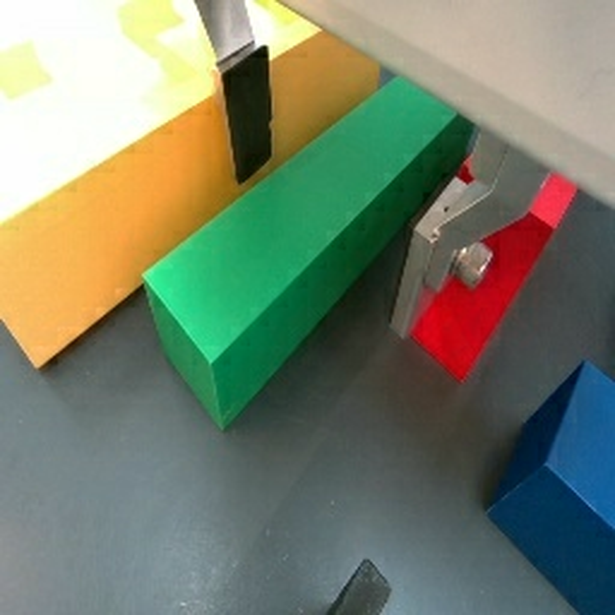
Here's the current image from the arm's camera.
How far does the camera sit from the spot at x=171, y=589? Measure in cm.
Estimated at 11.5 centimetres.
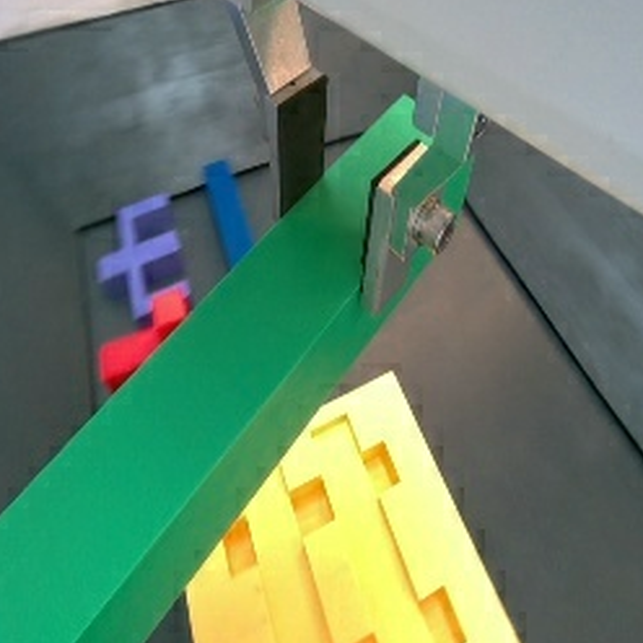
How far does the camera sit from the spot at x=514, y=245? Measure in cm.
Estimated at 55.0 centimetres.
